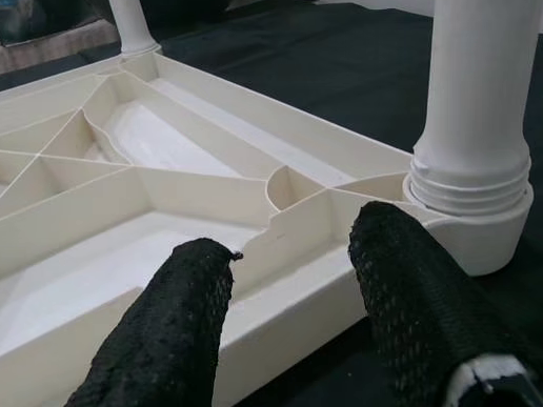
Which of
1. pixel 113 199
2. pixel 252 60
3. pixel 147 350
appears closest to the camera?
pixel 147 350

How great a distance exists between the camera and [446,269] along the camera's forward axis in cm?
7.1

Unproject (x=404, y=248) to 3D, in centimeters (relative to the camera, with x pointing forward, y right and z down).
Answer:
(7.7, 2.4, 0.8)

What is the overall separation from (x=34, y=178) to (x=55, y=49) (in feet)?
2.554

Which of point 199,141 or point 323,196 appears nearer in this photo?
point 323,196

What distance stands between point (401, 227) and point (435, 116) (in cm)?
10.8

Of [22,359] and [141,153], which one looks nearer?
[22,359]

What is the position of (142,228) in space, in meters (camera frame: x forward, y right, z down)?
(0.245, -0.074, 0.014)

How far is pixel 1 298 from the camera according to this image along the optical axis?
0.216m

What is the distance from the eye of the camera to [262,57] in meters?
0.570

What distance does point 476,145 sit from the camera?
6.65 inches

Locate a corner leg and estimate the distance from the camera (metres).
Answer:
(478, 99), 0.162 metres

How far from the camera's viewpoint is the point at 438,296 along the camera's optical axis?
65mm

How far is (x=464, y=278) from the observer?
6.9 cm

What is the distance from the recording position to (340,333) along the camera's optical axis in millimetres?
169

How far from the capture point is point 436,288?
0.218 ft

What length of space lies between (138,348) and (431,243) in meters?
0.053
